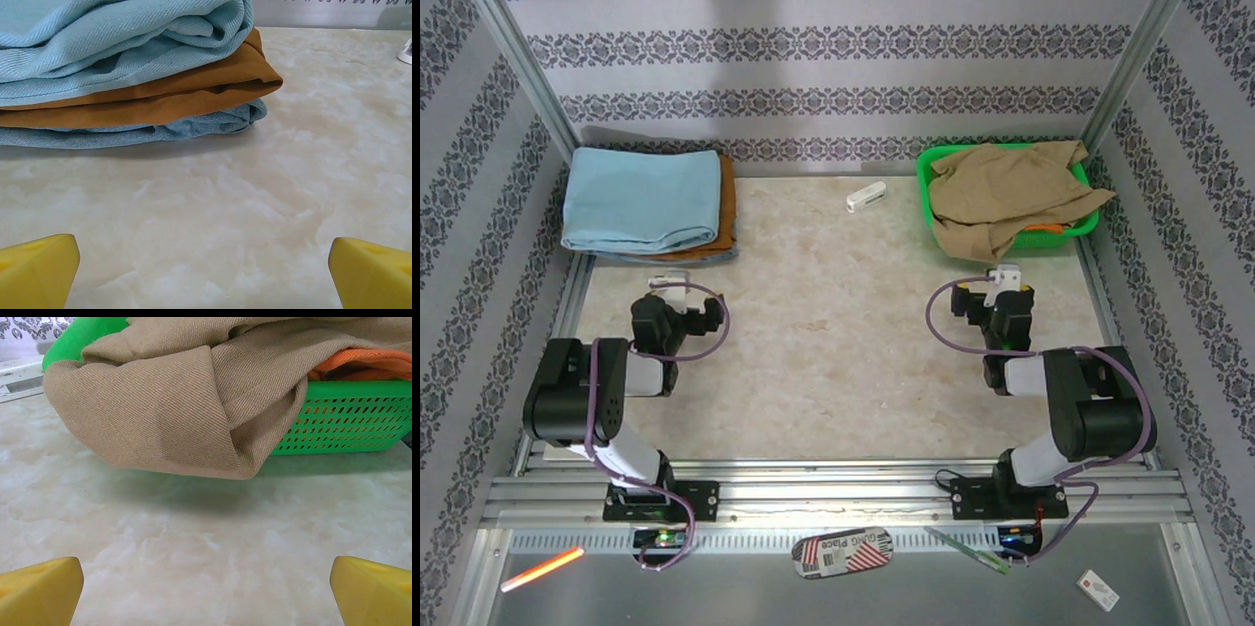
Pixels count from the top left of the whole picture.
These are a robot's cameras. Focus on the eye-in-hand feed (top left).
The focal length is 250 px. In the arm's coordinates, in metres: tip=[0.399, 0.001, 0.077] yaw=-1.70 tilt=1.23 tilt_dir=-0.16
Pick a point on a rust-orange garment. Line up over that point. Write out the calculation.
Rust-orange garment: pixel (167, 96)
Spot straight below the gripper: (193, 299)
Gap right in the picture ≈ -0.024 m
Gap up in the picture ≈ 0.102 m
Picture right, in the arm's axes = (cos(yaw), sin(yaw)) = (cos(-1.70), sin(-1.70)) = (-0.129, -0.992)
Picture up, in the arm's axes = (-sin(yaw), cos(yaw)) = (0.992, -0.129)
Move = gap right · picture right + gap up · picture up = -0.024 · (-0.129, -0.992) + 0.102 · (0.992, -0.129) = (0.104, 0.011) m
New position = tip + move = (0.399, 0.001) + (0.104, 0.011) = (0.503, 0.012) m
Length of the move = √(0.104² + 0.011²) = 0.105 m
Lined up before moving (within 0.02 m)? 0.105 ≥ 0.02, so no
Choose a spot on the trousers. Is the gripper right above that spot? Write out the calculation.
Trousers: pixel (115, 38)
Spot straight below the gripper: (193, 299)
Gap right in the picture ≈ -0.051 m
Gap up in the picture ≈ 0.098 m
Picture right, in the arm's axes = (cos(yaw), sin(yaw)) = (cos(-1.70), sin(-1.70)) = (-0.129, -0.992)
Picture up, in the arm's axes = (-sin(yaw), cos(yaw)) = (0.992, -0.129)
Move = gap right · picture right + gap up · picture up = -0.051 · (-0.129, -0.992) + 0.098 · (0.992, -0.129) = (0.104, 0.038) m
New position = tip + move = (0.399, 0.001) + (0.104, 0.038) = (0.503, 0.039) m
Length of the move = √(0.104² + 0.038²) = 0.111 m
Lined up (within 0.02 m)? 0.111 ≥ 0.02, so no
